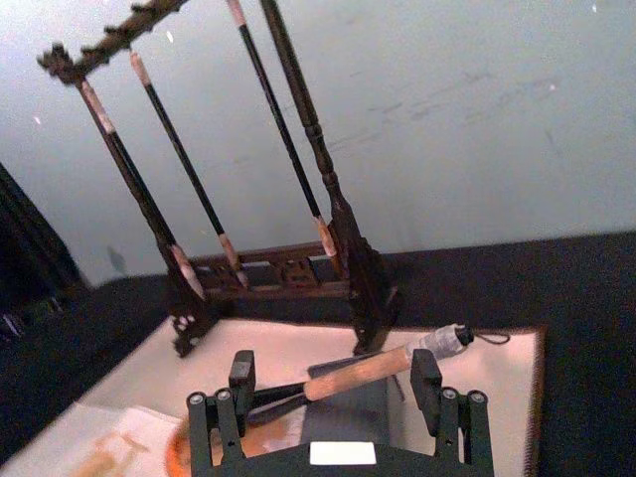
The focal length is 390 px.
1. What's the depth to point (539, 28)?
0.34 m
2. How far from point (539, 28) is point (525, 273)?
0.22 m
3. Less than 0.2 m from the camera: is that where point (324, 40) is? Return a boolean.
false
